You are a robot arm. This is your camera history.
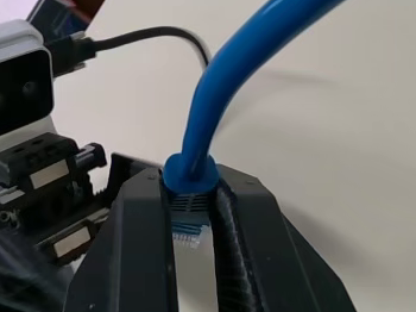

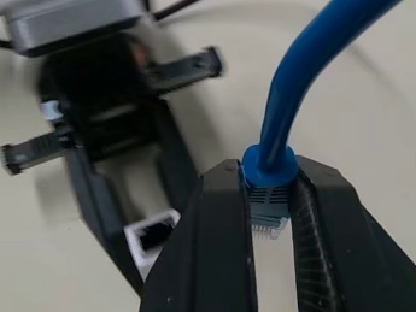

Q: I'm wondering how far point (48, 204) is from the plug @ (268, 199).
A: 7 in
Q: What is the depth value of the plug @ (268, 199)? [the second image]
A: 4 in
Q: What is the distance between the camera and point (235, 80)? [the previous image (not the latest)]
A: 3 in
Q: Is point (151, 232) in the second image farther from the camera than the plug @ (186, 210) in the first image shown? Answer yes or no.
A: yes
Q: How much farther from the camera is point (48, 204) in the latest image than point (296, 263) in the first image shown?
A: 7 in
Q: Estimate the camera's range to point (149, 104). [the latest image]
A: 8 in
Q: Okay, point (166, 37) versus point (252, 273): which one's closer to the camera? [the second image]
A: point (252, 273)
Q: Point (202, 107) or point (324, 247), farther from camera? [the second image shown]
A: point (202, 107)
